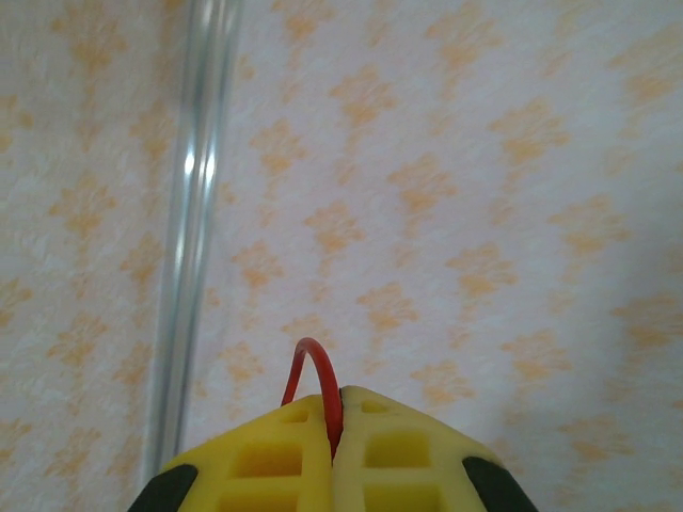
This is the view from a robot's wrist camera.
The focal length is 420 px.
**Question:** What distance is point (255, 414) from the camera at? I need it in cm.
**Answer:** About 49.3 cm

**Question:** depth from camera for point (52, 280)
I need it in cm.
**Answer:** About 32.0 cm

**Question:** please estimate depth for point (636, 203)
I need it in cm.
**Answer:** About 32.9 cm

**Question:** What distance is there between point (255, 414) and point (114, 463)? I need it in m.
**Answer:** About 0.160 m

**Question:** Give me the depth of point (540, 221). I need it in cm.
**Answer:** About 35.3 cm

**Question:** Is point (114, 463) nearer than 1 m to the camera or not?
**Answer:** Yes

